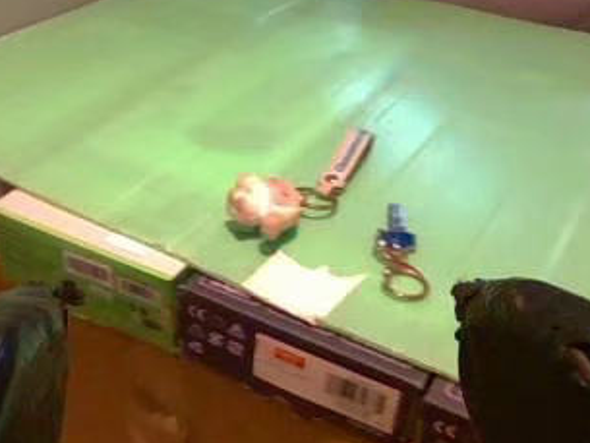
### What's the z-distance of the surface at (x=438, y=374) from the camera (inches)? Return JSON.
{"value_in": 14.0}

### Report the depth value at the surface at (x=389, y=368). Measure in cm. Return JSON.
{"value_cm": 35.8}

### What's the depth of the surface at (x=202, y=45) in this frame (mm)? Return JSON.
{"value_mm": 649}

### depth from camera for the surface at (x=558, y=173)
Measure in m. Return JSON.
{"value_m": 0.501}

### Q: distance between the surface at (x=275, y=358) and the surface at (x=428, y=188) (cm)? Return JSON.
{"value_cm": 15.4}

